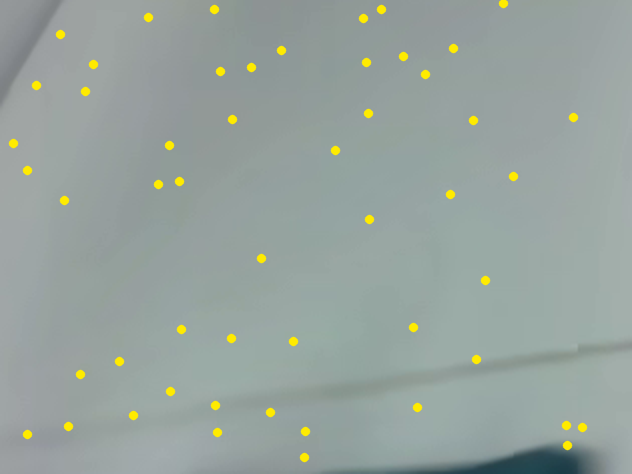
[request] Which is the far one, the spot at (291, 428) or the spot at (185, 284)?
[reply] The spot at (185, 284)
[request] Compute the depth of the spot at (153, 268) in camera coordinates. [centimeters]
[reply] 69.0 centimeters
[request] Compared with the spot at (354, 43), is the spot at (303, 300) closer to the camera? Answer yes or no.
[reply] Yes
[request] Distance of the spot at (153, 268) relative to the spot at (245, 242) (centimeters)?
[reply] 7.0 centimeters
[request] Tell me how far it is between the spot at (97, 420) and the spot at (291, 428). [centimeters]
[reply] 14.2 centimeters
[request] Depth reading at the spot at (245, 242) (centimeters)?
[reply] 64.9 centimeters
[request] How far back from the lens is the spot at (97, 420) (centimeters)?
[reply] 62.1 centimeters
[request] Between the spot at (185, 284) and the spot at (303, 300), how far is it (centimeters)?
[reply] 10.0 centimeters
